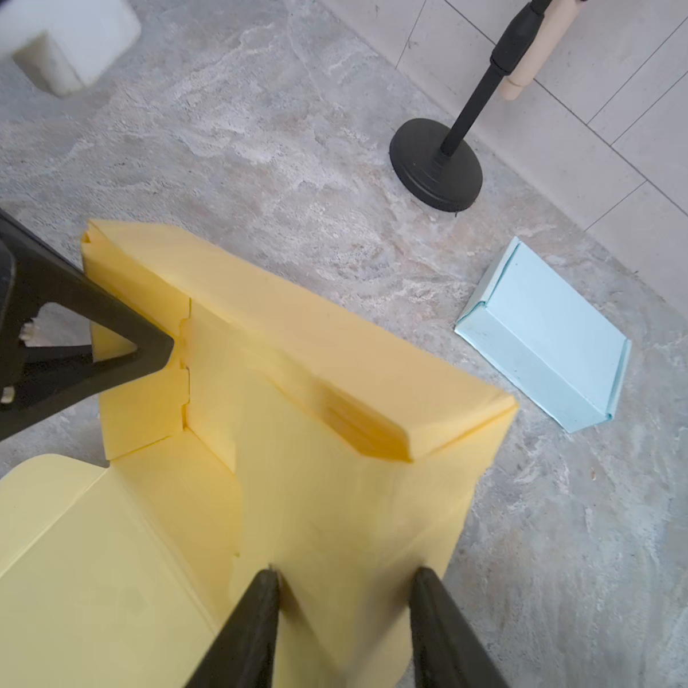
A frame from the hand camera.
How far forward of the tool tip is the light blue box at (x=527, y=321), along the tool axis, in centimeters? 27.0
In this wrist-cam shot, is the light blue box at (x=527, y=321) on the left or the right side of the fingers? right
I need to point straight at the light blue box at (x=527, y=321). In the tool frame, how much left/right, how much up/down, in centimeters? 17.8 to the right, 3.4 down
